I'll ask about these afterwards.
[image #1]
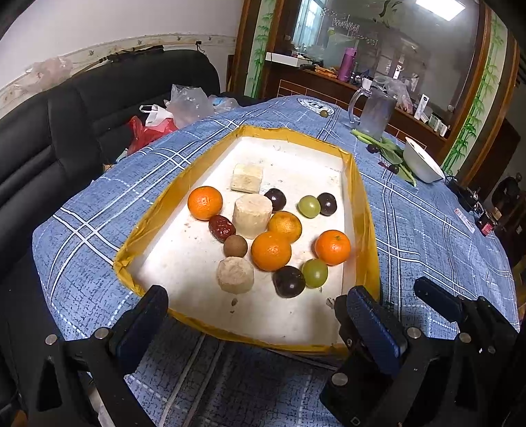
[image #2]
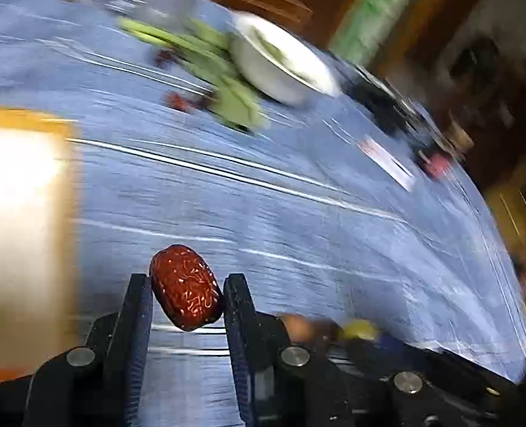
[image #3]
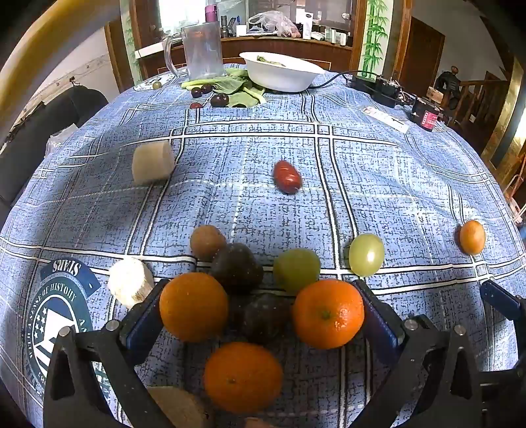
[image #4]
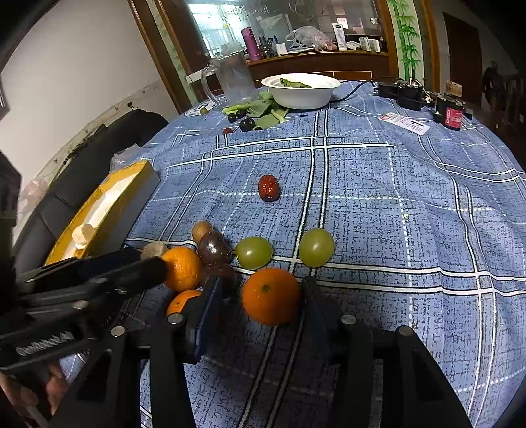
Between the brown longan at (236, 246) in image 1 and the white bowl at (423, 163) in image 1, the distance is 19 in.
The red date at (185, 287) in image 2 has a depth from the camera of 5 in.
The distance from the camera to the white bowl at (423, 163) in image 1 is 15 in.
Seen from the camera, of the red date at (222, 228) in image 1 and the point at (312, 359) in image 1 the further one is the red date at (222, 228) in image 1.
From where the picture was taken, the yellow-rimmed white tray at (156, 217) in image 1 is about 7 in away.
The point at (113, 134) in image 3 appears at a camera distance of 9 in.
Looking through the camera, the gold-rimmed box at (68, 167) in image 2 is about 8 in away.
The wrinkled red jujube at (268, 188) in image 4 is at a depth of 7 in.
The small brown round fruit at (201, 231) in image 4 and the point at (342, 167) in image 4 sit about 6 in from each other.
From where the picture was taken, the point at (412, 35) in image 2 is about 44 in away.
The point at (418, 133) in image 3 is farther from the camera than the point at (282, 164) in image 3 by 4 in.
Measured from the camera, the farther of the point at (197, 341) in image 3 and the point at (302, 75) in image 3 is the point at (302, 75) in image 3.
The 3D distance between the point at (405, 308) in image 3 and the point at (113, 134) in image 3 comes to 15 in.
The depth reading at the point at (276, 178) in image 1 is 11 in.
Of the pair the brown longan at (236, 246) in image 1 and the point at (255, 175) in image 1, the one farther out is the point at (255, 175) in image 1.
